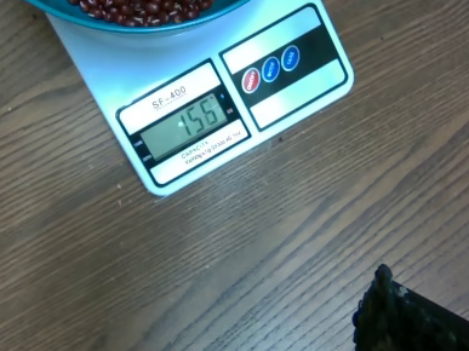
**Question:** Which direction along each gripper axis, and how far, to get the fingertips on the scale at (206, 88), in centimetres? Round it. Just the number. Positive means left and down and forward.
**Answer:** -2, +0, +17

